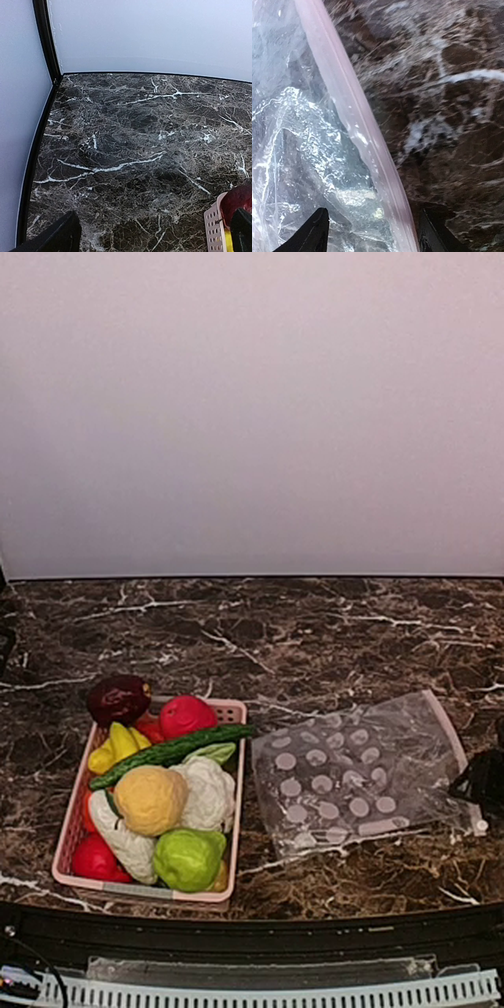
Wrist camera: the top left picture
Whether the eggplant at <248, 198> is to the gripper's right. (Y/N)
Y
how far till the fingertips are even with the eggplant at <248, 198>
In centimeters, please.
8.5 cm
